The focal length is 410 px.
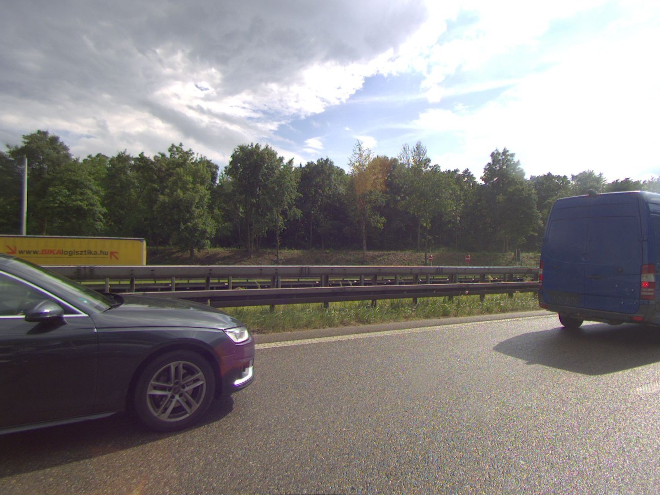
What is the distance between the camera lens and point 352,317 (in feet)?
28.0

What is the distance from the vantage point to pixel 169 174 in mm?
50179

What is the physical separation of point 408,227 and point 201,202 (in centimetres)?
4372

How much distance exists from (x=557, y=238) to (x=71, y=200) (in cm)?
5015

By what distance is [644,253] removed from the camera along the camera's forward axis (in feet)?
22.4

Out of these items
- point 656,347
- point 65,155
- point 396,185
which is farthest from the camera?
point 396,185

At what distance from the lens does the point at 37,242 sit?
36754mm

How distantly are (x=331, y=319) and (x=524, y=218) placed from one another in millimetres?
64160

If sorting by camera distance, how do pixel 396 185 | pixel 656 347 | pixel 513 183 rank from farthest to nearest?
pixel 396 185 > pixel 513 183 > pixel 656 347

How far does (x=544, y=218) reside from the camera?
26.4 ft

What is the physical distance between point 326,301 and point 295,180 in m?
54.0

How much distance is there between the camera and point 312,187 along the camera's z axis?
73.7m

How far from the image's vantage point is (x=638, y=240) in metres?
6.78

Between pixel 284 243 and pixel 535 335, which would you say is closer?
pixel 535 335

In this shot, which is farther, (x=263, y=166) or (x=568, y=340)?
(x=263, y=166)

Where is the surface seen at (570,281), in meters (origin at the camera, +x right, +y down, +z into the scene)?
(4.38, 0.59, 7.51)

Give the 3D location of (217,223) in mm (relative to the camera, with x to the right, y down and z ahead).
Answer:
(-14226, -2890, 50802)

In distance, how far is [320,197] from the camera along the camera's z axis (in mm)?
78036

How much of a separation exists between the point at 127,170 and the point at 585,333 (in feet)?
195

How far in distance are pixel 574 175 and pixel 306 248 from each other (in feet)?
167

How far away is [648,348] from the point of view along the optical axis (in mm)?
6615

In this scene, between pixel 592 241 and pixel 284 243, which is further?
pixel 284 243

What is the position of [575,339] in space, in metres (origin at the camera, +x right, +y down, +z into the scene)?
(4.34, 1.56, 7.28)
